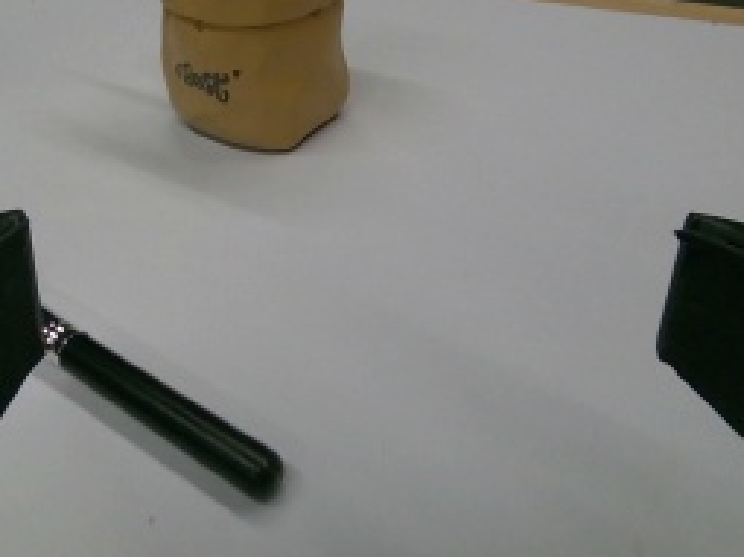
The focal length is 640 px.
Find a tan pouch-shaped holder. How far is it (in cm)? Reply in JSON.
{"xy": [255, 65], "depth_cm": 25.2}
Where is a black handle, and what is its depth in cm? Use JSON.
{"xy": [185, 424], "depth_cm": 15.7}
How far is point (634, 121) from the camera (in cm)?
27.6
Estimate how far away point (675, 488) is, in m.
0.145
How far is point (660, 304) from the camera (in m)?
0.190
